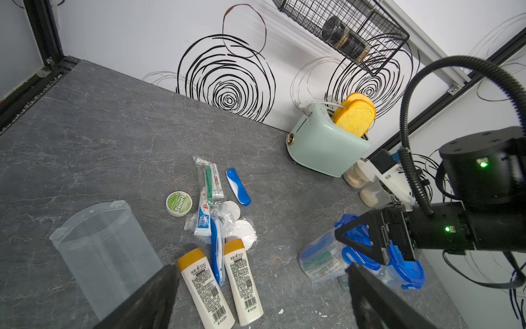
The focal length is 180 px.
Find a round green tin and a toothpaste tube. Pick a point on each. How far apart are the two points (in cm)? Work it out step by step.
Round green tin: at (179, 203), depth ~ 34.9 cm
Toothpaste tube: at (202, 220), depth ~ 33.6 cm
Difference across the image ~ 5.4 cm
Depth difference = 34.9 - 33.6 = 1.3 cm
Straight-line distance = sqrt(difference across the image**2 + depth difference**2) = sqrt(5.4**2 + 1.3**2) = 5.6 cm
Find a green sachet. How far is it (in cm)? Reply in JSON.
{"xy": [212, 178], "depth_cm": 39.5}
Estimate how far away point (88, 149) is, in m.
0.34
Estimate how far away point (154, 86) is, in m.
0.51
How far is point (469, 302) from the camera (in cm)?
57.1
